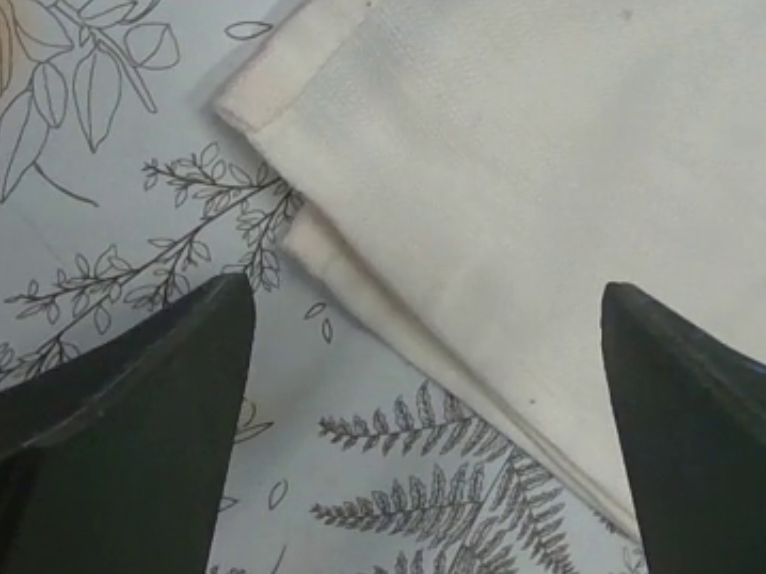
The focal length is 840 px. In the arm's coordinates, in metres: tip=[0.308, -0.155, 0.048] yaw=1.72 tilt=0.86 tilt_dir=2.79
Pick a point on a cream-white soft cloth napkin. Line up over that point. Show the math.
Cream-white soft cloth napkin: at (754, 37)
Spot straight below the gripper: (354, 265)
Offset right in the image ≈ 0.114 m
Offset up in the image ≈ 0.050 m
Image right, in the arm's axes = (cos(yaw), sin(yaw)) = (cos(1.72), sin(1.72)) = (-0.149, 0.989)
Image up, in the arm's axes = (-sin(yaw), cos(yaw)) = (-0.989, -0.149)
Move = offset right × image right + offset up × image up = 0.114 × (-0.149, 0.989) + 0.050 × (-0.989, -0.149) = (-0.066, 0.105) m
Target = tip + move = (0.308, -0.155) + (-0.066, 0.105) = (0.242, -0.050) m
Distance to move = √((-0.066)² + 0.105²) = 0.124 m
Lined up before moving (within 0.02 m)? 0.124 ≥ 0.02, so no
